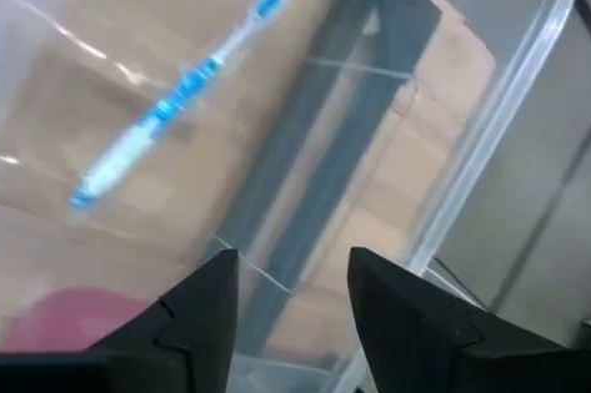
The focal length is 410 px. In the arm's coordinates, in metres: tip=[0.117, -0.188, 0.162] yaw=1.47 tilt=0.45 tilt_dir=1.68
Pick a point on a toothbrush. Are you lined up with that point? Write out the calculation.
Toothbrush: pixel (139, 139)
Where the gripper would land: (165, 163)
Error right in the picture ≈ -0.016 m
Error up in the picture ≈ 0.016 m
Picture right, in the arm's axes = (cos(yaw), sin(yaw)) = (cos(1.47), sin(1.47)) = (0.101, 0.995)
Picture up, in the arm's axes = (-sin(yaw), cos(yaw)) = (-0.995, 0.101)
Move = error right × picture right + error up × picture up = -0.016 × (0.101, 0.995) + 0.016 × (-0.995, 0.101) = (-0.018, -0.014) m
New position = tip + move = (0.117, -0.188) + (-0.018, -0.014) = (0.099, -0.202) m
Distance to move = √((-0.018)² + (-0.014)²) = 0.023 m
Lined up (within 0.02 m)? 0.023 ≥ 0.02, so no
